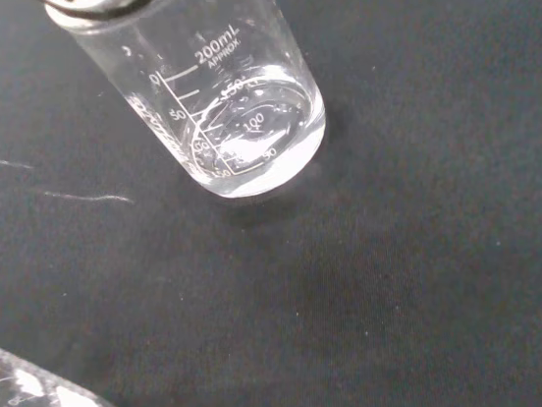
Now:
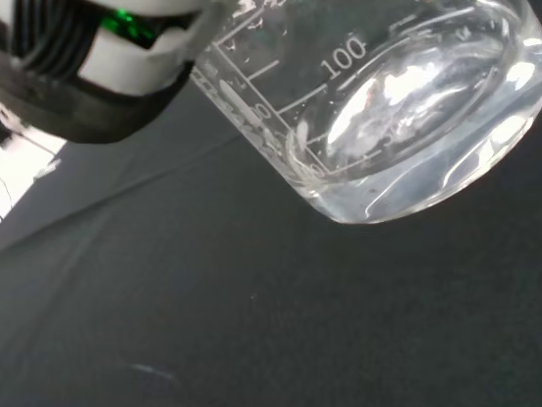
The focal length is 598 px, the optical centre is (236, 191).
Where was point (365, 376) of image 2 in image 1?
hidden
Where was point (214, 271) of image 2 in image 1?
[60, 74]
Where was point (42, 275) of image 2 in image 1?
out of view
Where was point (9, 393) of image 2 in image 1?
out of view
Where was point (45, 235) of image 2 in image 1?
out of view
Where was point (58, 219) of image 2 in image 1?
out of view
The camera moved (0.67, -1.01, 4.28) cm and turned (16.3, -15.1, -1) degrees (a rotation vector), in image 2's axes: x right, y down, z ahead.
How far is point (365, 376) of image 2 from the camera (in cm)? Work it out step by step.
Match in image 1: hidden, so can't triangulate
Depth by eye ≈ 22.3 cm
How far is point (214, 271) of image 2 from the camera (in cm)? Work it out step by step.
Match in image 1: (60, 74)
Lens distortion: small
Without the rotation = (60, 74) rotated by (-16.3, 15.1, 1) degrees = (225, 246)
Shift in y = 246 − 271 = -25 px
Pixels from centre = 246 − 191 = 55 px
Depth = (focal length × move down − pixels from centre × move ahead) ÷ shift = (598 × (-1.01) − 55 × 4.28) ÷ (-25) = (-603.98 − 235.4) ÷ (-25) = -839.38 ÷ (-25) = 33.6 cm
